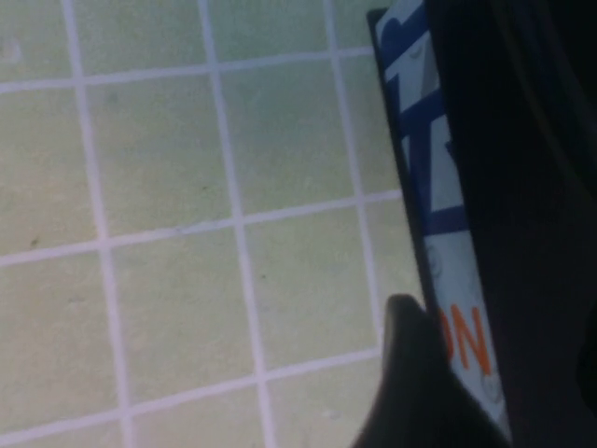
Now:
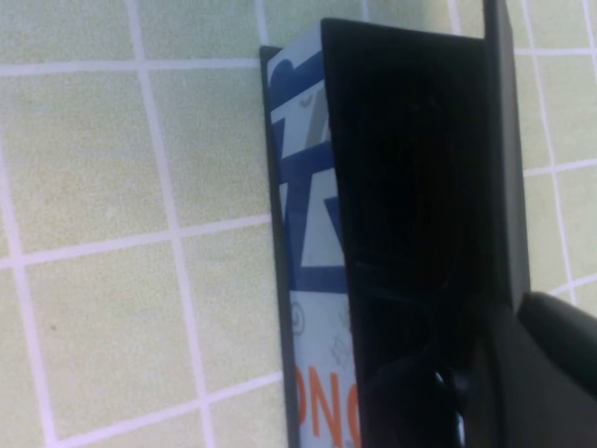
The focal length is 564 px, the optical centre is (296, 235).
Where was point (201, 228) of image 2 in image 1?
[381, 196]
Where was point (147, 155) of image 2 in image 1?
[335, 133]
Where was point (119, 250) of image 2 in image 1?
[314, 214]
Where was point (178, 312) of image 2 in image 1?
[362, 268]
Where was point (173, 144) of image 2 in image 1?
[356, 123]
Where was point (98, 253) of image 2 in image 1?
[297, 216]
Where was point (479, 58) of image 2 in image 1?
out of view
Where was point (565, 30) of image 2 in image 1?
out of view
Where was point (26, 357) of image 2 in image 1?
[245, 299]
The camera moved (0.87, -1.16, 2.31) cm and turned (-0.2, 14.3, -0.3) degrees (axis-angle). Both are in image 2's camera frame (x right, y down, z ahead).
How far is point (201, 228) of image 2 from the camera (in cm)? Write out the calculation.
Match in image 1: (381, 196)
Lens distortion: small
Without the rotation = (381, 196) rotated by (0.2, -14.3, 0.3) degrees = (240, 194)
Shift in x = 240 - 201 = 39 px
Pixels from centre = 240 - 296 = -56 px
Depth = (focal length * move right - pixels from centre * move ahead) / shift = (564 * 0.87 - (-56) * 2.31) / 39 = (490.68 - (-129.36)) / 39 = 620.04 / 39 = 15.9 cm
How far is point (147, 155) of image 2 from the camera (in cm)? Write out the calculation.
Match in image 1: (335, 133)
Lens distortion: small
Without the rotation = (335, 133) rotated by (0.2, -14.3, 0.3) degrees = (194, 129)
Shift in x = 194 - 147 = 47 px
Pixels from centre = 194 - 296 = -102 px
Depth = (focal length * move right - pixels from centre * move ahead) / shift = (564 * 0.87 - (-102) * 2.31) / 47 = (490.68 - (-235.62)) / 47 = 726.3 / 47 = 15.5 cm
